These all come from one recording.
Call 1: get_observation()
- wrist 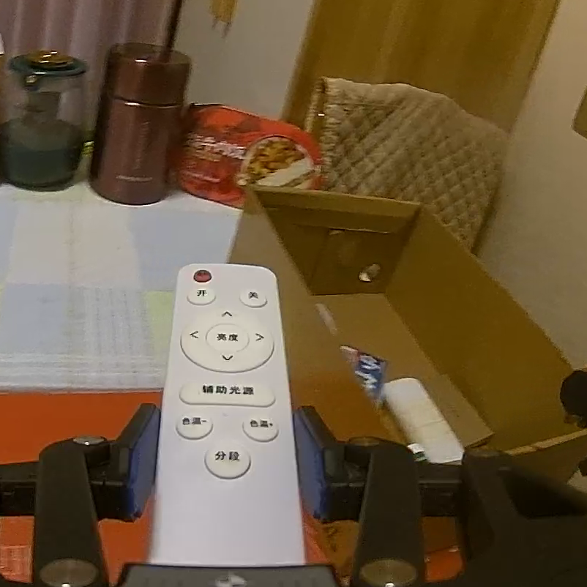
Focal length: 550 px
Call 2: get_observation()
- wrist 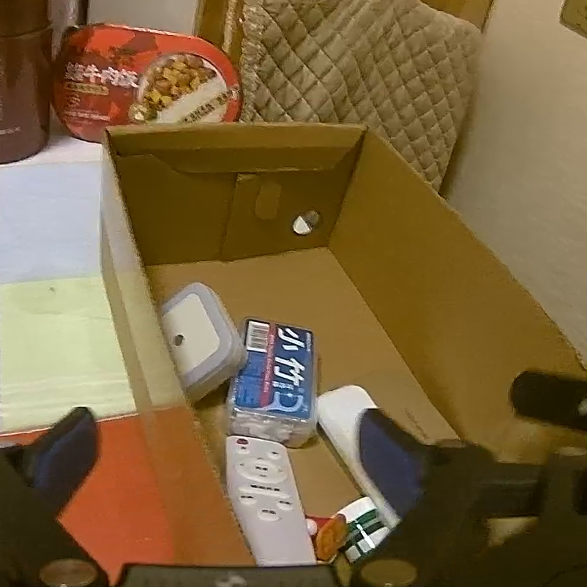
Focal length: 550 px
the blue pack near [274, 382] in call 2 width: 51 millimeters.
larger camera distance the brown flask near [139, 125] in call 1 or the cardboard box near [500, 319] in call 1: The brown flask.
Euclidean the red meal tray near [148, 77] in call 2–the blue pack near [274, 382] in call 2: 363 millimeters.
